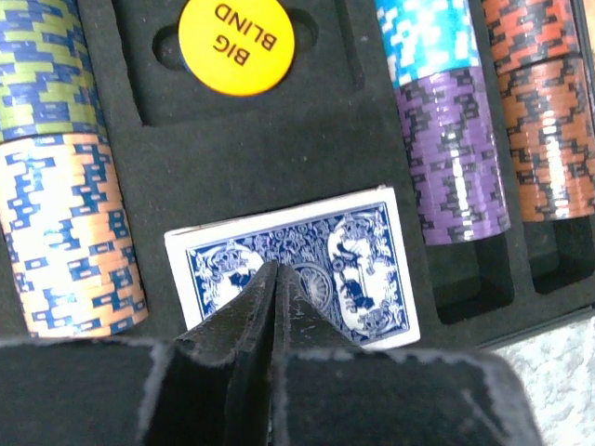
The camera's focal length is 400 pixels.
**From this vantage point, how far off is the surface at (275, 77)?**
about 0.172 meters

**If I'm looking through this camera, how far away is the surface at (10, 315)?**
about 0.139 meters

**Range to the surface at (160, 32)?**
about 0.163 meters

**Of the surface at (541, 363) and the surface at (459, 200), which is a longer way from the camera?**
the surface at (541, 363)

